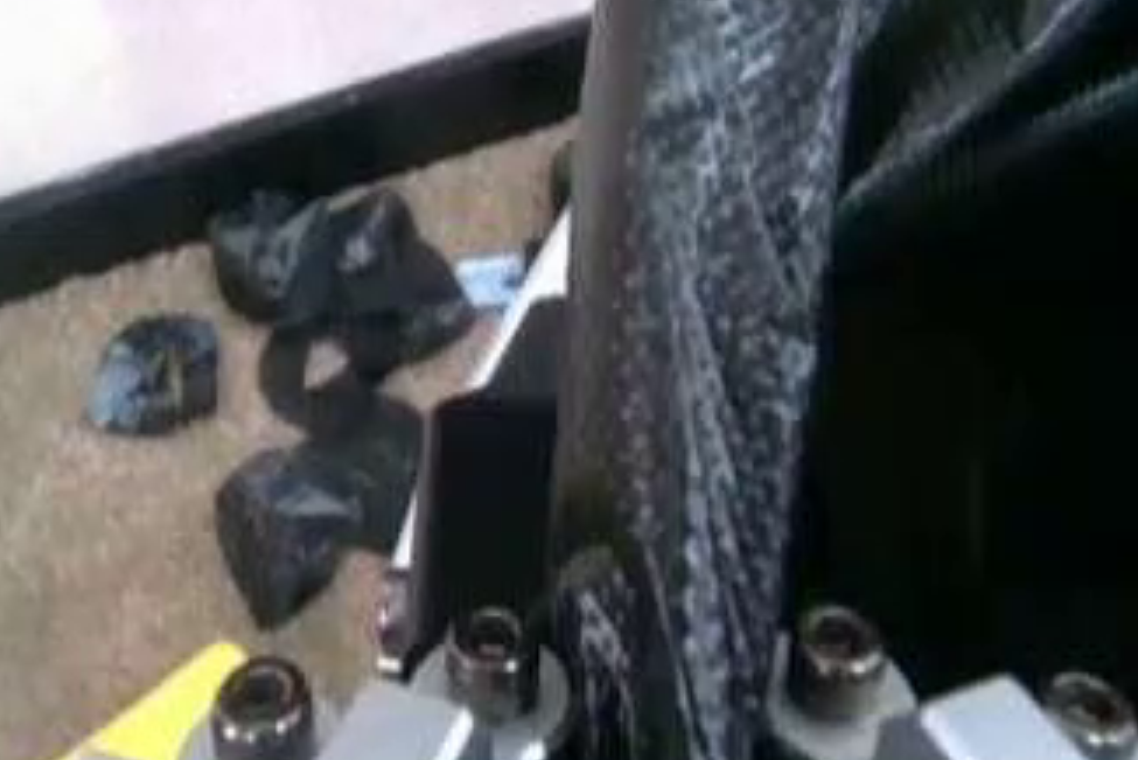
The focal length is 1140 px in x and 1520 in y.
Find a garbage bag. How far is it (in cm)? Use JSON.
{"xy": [162, 362], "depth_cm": 56.1}
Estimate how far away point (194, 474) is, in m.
0.538
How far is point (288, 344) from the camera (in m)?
0.574
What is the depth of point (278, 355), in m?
0.571
